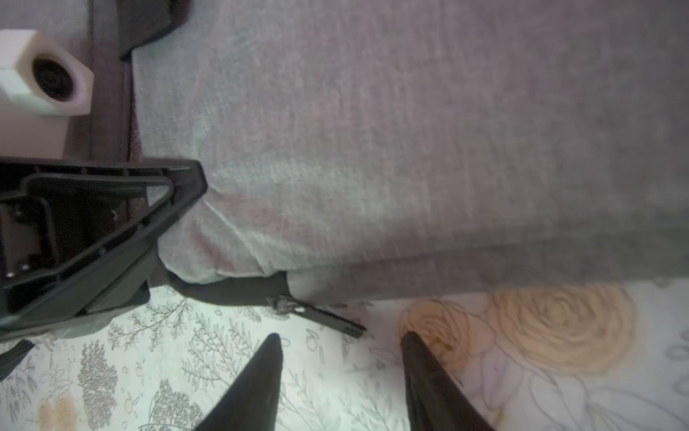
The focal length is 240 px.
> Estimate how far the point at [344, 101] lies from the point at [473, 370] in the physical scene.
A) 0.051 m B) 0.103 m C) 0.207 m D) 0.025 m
B
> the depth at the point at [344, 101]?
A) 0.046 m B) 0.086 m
B
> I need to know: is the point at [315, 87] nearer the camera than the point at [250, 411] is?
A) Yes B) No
B
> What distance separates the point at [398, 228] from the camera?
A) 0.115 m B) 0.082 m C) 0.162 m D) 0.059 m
B
